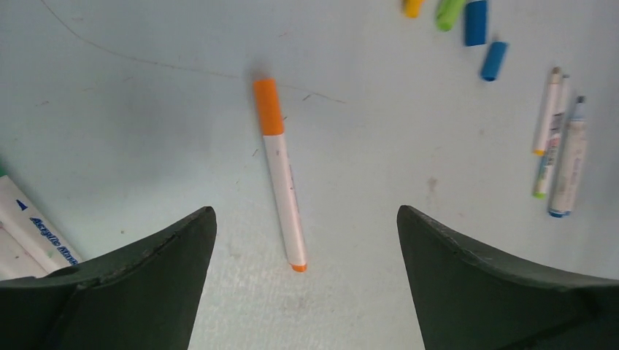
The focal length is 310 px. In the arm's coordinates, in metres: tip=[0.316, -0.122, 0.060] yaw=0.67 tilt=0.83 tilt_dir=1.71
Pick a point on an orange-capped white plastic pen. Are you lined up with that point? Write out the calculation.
Orange-capped white plastic pen: at (265, 87)
Where the gripper would land if lowered vertically: (267, 191)
Offset right in the picture ≈ -0.003 m
Offset up in the picture ≈ 0.060 m
Picture right, in the arm's axes = (cos(yaw), sin(yaw)) = (cos(0.67), sin(0.67)) = (0.784, 0.621)
Picture up, in the arm's axes = (-sin(yaw), cos(yaw)) = (-0.621, 0.784)
Move = offset right × picture right + offset up × picture up = -0.003 × (0.784, 0.621) + 0.060 × (-0.621, 0.784) = (-0.040, 0.045) m
New position = tip + move = (0.316, -0.122) + (-0.040, 0.045) = (0.276, -0.077) m
Length of the move = √((-0.040)² + 0.045²) = 0.060 m
Lined up (within 0.02 m)? 0.060 ≥ 0.02, so no
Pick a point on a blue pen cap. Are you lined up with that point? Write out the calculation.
Blue pen cap: at (493, 63)
Where the gripper would land if lowered vertically: (267, 191)
Offset right in the picture ≈ 0.196 m
Offset up in the picture ≈ 0.087 m
Picture right, in the arm's axes = (cos(yaw), sin(yaw)) = (cos(0.67), sin(0.67)) = (0.784, 0.621)
Picture up, in the arm's axes = (-sin(yaw), cos(yaw)) = (-0.621, 0.784)
Move = offset right × picture right + offset up × picture up = 0.196 × (0.784, 0.621) + 0.087 × (-0.621, 0.784) = (0.100, 0.190) m
New position = tip + move = (0.316, -0.122) + (0.100, 0.190) = (0.416, 0.068) m
Length of the move = √(0.100² + 0.190²) = 0.215 m
Lined up (within 0.02 m)? 0.215 ≥ 0.02, so no
